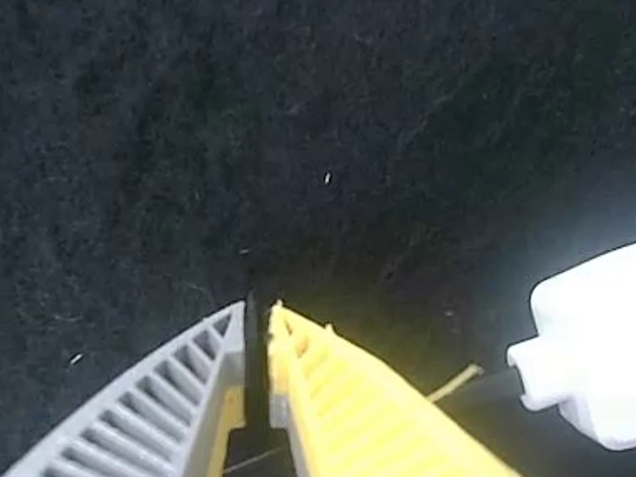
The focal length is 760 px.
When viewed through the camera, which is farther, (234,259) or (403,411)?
(234,259)

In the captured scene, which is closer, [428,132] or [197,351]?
[197,351]

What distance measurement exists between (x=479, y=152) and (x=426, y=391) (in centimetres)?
4.3

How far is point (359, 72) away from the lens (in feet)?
0.436

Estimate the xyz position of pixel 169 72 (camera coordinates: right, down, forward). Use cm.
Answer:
(-2.5, -2.8, 13.0)

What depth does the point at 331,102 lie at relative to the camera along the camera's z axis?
0.434 ft

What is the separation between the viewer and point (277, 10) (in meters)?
0.132

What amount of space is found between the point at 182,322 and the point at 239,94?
40 mm

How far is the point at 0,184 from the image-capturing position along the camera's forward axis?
0.418ft

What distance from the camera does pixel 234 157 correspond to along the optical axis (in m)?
0.131

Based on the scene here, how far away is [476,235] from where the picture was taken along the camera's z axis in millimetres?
134

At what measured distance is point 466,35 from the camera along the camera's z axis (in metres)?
0.134

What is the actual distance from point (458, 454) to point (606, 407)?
0.042 meters

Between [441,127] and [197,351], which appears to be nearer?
[197,351]

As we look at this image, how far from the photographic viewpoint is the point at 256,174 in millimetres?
131

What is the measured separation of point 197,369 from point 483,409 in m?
0.053

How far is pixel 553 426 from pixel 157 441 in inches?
2.90

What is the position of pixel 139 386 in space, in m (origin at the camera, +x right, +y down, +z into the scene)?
(-0.025, 0.020, 0.106)

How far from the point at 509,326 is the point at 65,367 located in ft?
0.252

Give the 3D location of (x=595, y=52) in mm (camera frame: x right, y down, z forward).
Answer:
(50, -34, 136)

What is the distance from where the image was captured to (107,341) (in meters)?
0.129
